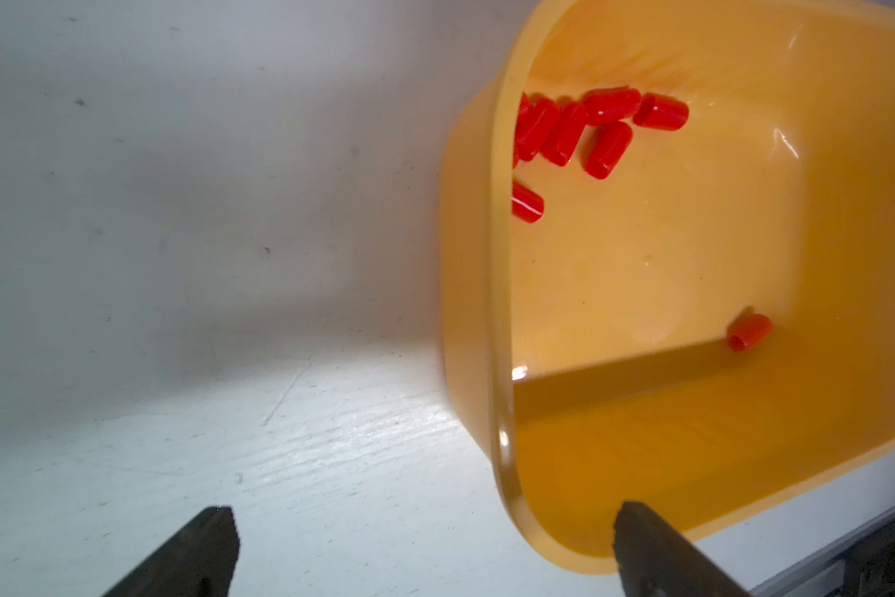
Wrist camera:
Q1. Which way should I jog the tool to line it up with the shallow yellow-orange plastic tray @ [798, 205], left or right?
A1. right

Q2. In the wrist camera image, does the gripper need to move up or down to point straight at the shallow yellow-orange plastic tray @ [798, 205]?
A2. up

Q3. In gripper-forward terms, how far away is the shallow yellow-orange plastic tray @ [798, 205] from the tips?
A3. 6.3 in

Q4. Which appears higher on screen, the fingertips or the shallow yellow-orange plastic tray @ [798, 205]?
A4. the shallow yellow-orange plastic tray @ [798, 205]

